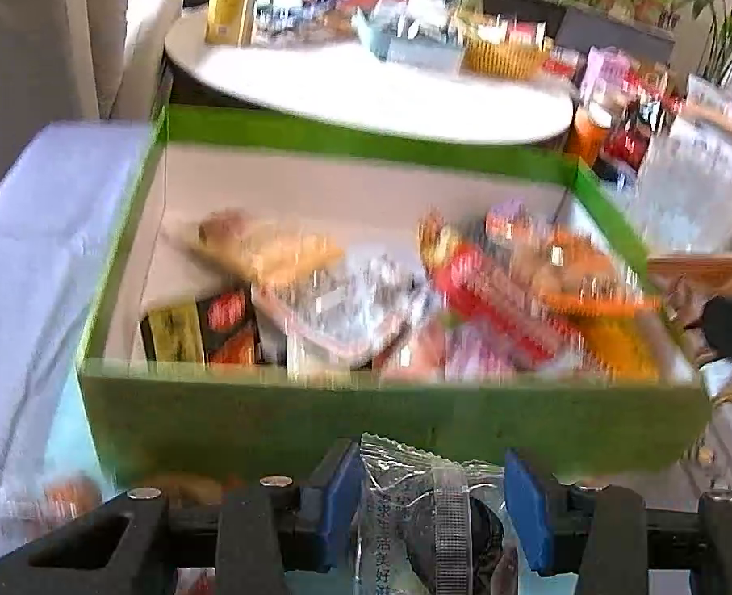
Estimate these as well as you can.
Question: For my depth test, please say which of pixel (507, 335) and pixel (35, 76) is the farther object. Tell me briefly.
Answer: Probably pixel (35, 76).

Question: Work out whether pixel (500, 242) or pixel (391, 69) is the more distant one. Tell me briefly.
Answer: Pixel (391, 69).

Question: closer to camera: pixel (253, 124) or pixel (559, 90)? Tell me briefly.
Answer: Pixel (253, 124) is closer.

Question: If I'm looking through this camera, how far away is pixel (641, 297)? In metres, please. Tell me briefly.
Answer: About 0.31 metres from the camera.

